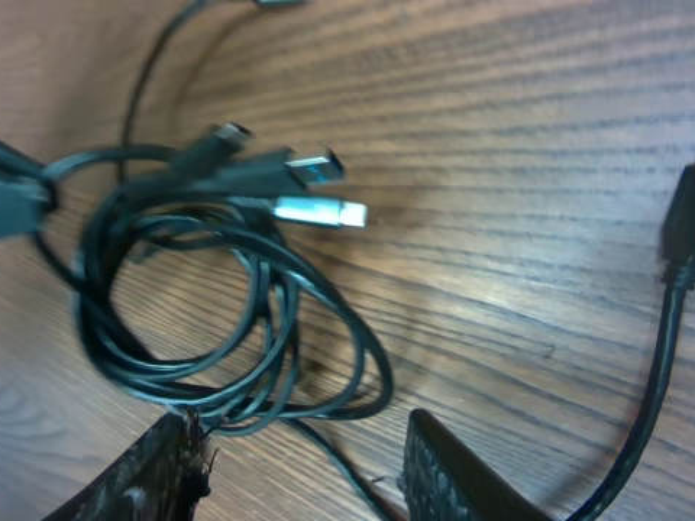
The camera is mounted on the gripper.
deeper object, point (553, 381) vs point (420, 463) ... point (553, 381)
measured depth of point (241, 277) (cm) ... 23.4
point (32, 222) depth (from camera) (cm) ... 14.0
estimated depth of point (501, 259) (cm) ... 17.2
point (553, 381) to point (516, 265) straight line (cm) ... 4.1
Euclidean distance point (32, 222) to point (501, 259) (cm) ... 15.8
